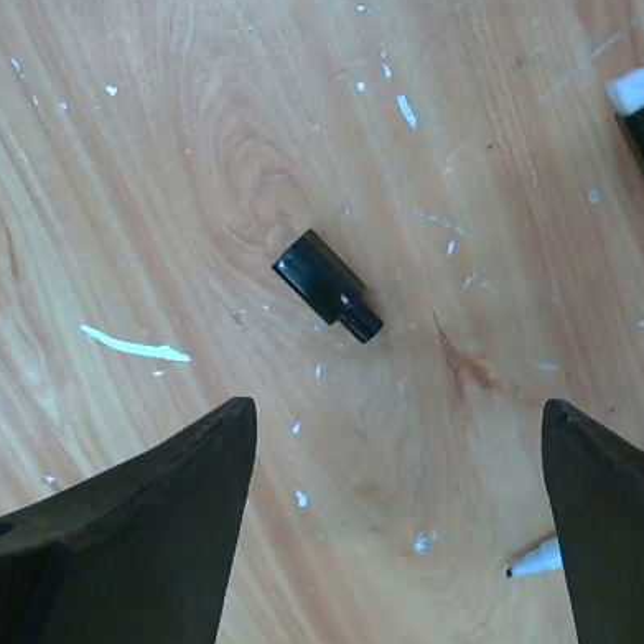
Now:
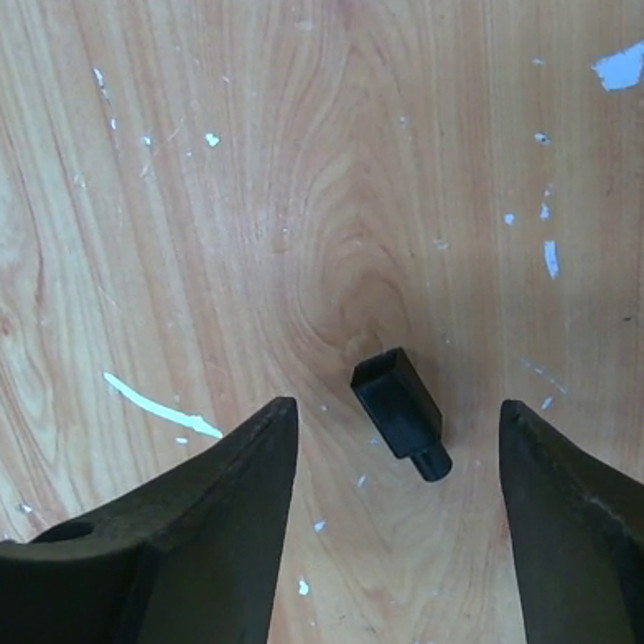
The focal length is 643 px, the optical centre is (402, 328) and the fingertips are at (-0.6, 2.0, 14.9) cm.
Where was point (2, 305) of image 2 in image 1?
out of view
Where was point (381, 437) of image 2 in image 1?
[315, 313]
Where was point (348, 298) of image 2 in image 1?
[255, 197]
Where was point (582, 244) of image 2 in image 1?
[427, 90]
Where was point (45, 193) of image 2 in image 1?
out of view
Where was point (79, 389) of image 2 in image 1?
[65, 347]
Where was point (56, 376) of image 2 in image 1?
[44, 339]
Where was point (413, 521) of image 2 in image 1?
[375, 400]
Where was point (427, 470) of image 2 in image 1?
[359, 330]
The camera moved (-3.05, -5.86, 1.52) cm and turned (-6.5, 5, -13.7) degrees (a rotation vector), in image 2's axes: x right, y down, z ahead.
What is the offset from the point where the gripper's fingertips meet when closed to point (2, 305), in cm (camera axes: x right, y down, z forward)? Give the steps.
Match in image 1: out of view, so can't triangulate
Depth by eye ≈ 15.9 cm
Right of the camera = (x − centre x) × depth / focal length = (2 − 402) × 15.9 / 643 = -9.9 cm
Down from the camera = (y − centre y) × depth / focal length = (305 − 328) × 15.9 / 643 = -0.6 cm
From the fingertips = (right, down, depth) − fingertips = (-9.9, -0.6, 15.9) − (-0.6, 2.0, 14.9) = (-9.3, -2.6, 1.0) cm
If I closed now, would that point be between the fingertips? no
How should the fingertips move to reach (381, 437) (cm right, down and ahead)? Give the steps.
Match in image 1: (315, 313)
Lens distortion: small
Corrected for the turn = (315, 313) rotated by (6.5, -5, 13.7) degrees = (271, 212)
Parallax in y = 212 − 437 = -225 px
Pixels from centre = 212 − 328 = -116 px
Depth = (focal length × move down − pixels from centre × move ahead) / parallax = (643 × (-5.86) − (-116) × 1.52) / (-225) = (-3767.98 − (-176.32)) / (-225) = -3591.66 / (-225) = 16.0 cm
Right of the camera = (x − centre x) × depth / focal length = (381 − 402) × 16.0 / 643 = -0.5 cm
Down from the camera = (y − centre y) × depth / focal length = (437 − 328) × 16.0 / 643 = 2.7 cm
From the fingertips = (right, down, depth) − fingertips = (-0.5, 2.7, 16.0) − (-0.6, 2.0, 14.9) = (0.1, 0.7, 1.1) cm
If I closed now, would that point be between the fingertips? maybe
